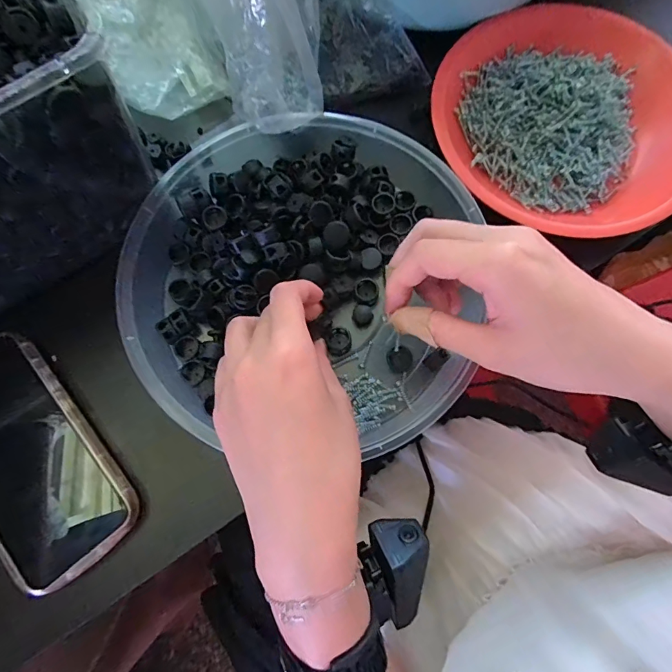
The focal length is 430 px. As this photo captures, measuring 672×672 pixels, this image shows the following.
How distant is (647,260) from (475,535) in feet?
3.163

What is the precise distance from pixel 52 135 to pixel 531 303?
0.242m

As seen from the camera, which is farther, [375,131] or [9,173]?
[375,131]

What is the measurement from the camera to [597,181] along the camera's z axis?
306 mm

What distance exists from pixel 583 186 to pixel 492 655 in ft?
0.995

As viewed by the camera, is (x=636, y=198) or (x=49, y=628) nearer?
(x=636, y=198)

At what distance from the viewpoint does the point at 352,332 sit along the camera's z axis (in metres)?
0.297

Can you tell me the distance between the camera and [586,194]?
310 millimetres

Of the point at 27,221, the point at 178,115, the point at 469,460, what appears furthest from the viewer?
the point at 469,460

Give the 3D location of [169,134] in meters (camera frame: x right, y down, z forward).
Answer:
(-0.132, -0.159, 0.339)

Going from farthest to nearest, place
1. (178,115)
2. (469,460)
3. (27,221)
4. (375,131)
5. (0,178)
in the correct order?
1. (469,460)
2. (178,115)
3. (375,131)
4. (27,221)
5. (0,178)

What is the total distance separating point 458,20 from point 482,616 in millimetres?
426

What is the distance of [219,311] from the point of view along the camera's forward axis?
0.283m

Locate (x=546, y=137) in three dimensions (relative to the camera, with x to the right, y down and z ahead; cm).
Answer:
(15.3, -14.4, 31.2)

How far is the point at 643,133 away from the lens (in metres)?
0.329

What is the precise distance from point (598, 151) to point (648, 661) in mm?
302

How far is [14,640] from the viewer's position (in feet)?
1.116

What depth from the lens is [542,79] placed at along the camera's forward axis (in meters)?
0.316

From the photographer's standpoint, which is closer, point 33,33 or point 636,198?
point 33,33

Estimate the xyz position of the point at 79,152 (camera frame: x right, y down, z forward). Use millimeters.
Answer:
(-136, -97, 227)

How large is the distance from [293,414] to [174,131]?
26.6 centimetres

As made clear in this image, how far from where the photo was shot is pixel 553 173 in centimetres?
31.4

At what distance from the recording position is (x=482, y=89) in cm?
32.9
